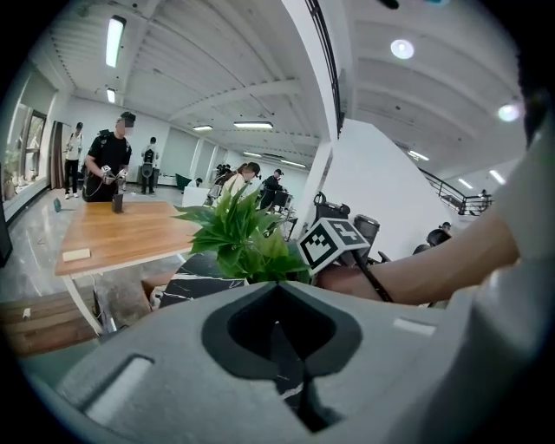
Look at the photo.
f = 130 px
- camera depth of the point at (x=376, y=277): 0.14 m
- depth reading for the point at (x=340, y=290): 0.16 m
- depth to the point at (x=366, y=153): 2.98 m
